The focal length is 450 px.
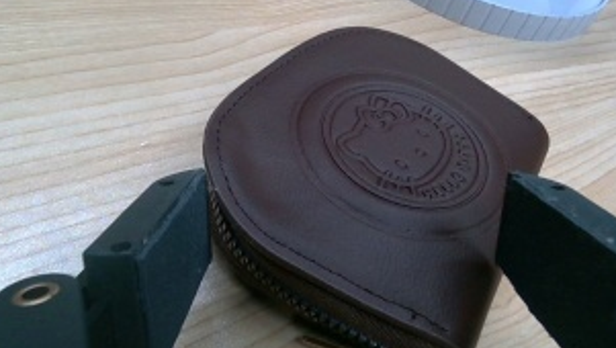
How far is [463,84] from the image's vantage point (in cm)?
15.3

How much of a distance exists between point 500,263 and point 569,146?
115 mm

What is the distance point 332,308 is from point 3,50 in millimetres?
143

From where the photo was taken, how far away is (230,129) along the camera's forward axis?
4.46 inches

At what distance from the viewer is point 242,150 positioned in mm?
110

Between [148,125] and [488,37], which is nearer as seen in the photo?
[148,125]

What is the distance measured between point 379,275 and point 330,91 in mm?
59

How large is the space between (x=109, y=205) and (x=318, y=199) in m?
0.063

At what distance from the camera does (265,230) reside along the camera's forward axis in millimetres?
98

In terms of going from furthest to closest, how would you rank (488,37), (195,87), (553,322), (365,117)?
(488,37) > (195,87) > (365,117) > (553,322)

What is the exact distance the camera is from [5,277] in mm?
111

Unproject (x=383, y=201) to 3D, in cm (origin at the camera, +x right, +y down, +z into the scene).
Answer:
(1.9, 0.7, 11.2)

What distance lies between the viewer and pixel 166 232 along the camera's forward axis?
73 millimetres

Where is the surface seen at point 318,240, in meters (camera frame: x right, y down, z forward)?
(0.002, 0.015, 0.100)

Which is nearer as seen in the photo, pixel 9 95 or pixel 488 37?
pixel 9 95

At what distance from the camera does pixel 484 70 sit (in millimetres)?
210

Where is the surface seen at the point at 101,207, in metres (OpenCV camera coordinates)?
(-0.059, 0.010, 0.127)

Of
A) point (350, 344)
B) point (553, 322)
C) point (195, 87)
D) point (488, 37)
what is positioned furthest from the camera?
point (488, 37)

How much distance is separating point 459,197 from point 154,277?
82 millimetres

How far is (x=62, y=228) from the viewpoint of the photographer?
4.77 inches

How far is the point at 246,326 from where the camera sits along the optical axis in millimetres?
117
